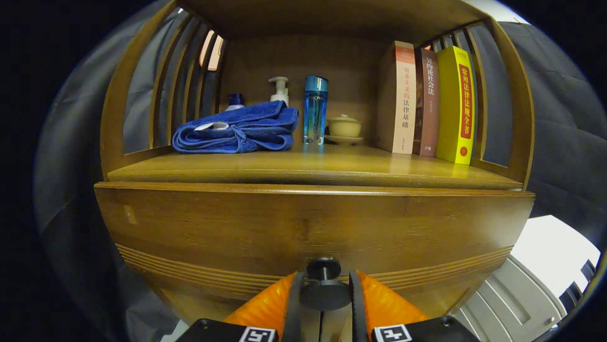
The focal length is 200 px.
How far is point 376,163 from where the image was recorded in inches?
8.26

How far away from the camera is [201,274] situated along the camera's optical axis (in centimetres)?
16.3

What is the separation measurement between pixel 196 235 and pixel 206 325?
111 millimetres

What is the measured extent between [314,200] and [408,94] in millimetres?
319

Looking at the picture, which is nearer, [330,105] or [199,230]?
[199,230]

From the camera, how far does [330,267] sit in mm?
143

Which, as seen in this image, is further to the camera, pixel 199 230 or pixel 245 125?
pixel 245 125

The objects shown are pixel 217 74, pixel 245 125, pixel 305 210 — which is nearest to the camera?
pixel 305 210

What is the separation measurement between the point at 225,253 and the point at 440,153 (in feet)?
1.298

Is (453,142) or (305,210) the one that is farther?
(453,142)

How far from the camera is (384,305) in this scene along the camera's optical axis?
0.264ft

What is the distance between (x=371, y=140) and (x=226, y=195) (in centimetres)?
44.7

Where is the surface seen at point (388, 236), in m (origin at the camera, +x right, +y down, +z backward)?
(0.070, 0.060, -0.148)

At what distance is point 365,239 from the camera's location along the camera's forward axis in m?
0.148

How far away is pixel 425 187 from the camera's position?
15.6 centimetres

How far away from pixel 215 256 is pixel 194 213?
5.0cm

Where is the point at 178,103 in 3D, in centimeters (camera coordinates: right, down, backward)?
(-24.4, -15.7, -31.8)

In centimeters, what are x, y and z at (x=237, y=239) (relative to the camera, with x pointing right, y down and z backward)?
(-5.6, 6.3, -15.2)

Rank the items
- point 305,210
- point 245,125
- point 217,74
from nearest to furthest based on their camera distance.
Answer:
point 305,210, point 245,125, point 217,74

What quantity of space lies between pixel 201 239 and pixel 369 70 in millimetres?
561

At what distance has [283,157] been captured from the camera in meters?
0.228

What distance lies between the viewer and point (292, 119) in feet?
1.023

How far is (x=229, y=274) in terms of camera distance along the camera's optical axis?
16.1 centimetres
